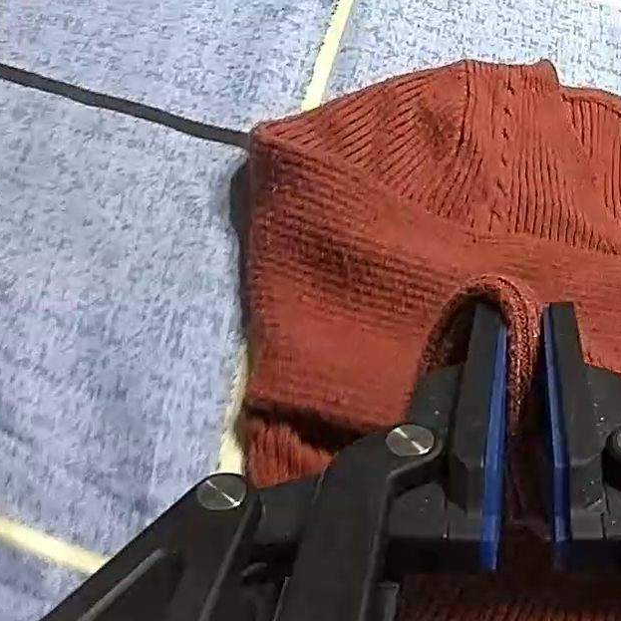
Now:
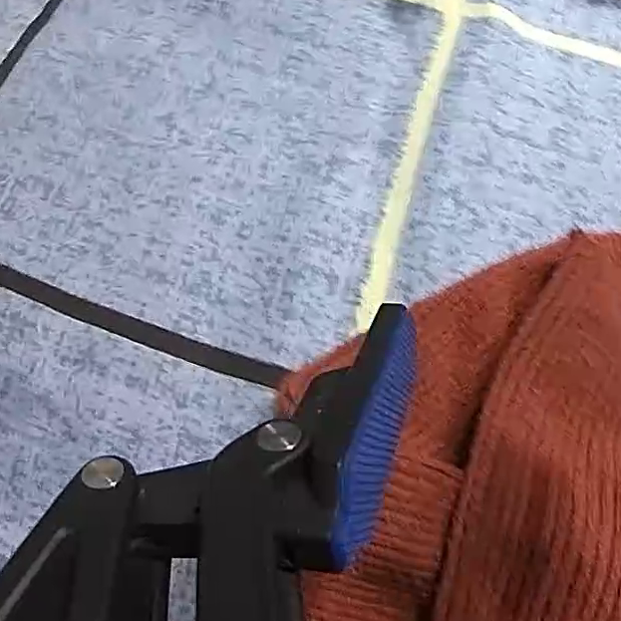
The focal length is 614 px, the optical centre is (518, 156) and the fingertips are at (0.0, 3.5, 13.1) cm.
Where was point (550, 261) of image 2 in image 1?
[444, 76]
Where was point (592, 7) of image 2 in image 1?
out of view
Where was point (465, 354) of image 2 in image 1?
[381, 128]
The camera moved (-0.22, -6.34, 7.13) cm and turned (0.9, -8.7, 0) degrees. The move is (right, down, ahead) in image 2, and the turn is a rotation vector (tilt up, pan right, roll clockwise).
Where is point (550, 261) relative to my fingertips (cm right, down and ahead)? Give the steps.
In image 1: (444, 76)
Lens distortion: small
Corrected for the turn = (444, 76) rotated by (-0.9, 8.7, 0) degrees = (538, 86)
Shift in y = 86 - 261 = -175 px
Pixels from centre = 86 - 156 = -70 px
Depth = (focal length · move down - pixels from centre · move ahead) / shift = (614 · (-6.34) - (-70) · 7.13) / (-175) = (-3892.76 - (-499.1)) / (-175) = -3393.66 / (-175) = 19.4 cm
Right of the camera = (x - centre x) · depth / focal length = (550 - 518) · 19.4 / 614 = 1.0 cm
Down from the camera = (y - centre y) · depth / focal length = (261 - 156) · 19.4 / 614 = 3.3 cm
Offset = (right, down, depth) - fingertips = (1.0, 3.3, 19.4) - (0.0, 3.5, 13.1) = (1.0, -0.2, 6.3) cm
If I closed now, would that point be between the fingertips? no
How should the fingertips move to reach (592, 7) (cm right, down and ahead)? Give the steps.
In image 1: out of view, so can't triangulate
Depth by eye ≈ 26.4 cm
Right of the camera ≈ 3.3 cm
Down from the camera ≈ -6.6 cm
Offset = (right, down, depth) - fingertips = (3.3, -6.6, 26.4) - (0.0, 3.5, 13.1) = (3.3, -10.1, 13.3) cm
If I closed now, would that point be between the fingertips? no
